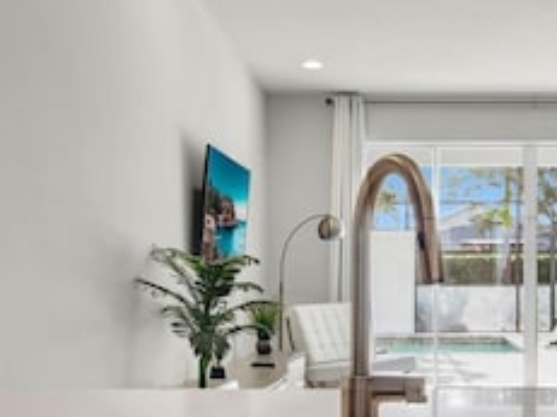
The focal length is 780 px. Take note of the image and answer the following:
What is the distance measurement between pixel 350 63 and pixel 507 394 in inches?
179

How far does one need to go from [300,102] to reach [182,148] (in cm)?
295

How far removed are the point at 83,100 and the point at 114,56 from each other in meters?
0.37

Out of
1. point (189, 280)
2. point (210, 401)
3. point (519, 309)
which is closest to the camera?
point (210, 401)

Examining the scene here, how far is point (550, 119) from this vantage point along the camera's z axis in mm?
6565

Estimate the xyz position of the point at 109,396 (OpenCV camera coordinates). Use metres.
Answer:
(-0.31, 0.36, 1.49)

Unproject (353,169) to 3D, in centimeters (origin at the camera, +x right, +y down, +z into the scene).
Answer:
(65, -31, 657)

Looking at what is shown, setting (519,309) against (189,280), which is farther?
(519,309)

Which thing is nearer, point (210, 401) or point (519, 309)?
point (210, 401)

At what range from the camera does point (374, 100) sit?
675 cm

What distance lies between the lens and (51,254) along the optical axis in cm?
263

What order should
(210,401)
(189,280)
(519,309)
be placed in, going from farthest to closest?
(519,309)
(189,280)
(210,401)

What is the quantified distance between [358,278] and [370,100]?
590 cm

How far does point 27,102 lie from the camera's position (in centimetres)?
252

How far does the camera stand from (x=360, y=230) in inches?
39.5

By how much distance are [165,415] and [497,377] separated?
5.66 metres

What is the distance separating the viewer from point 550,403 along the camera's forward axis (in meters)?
1.31

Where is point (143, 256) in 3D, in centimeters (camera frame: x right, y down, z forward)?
(-55, 22, 343)

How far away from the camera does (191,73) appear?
4263mm

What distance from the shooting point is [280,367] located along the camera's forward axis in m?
4.63

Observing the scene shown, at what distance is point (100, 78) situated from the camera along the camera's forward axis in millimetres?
3022

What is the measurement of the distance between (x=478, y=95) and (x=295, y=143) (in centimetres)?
160
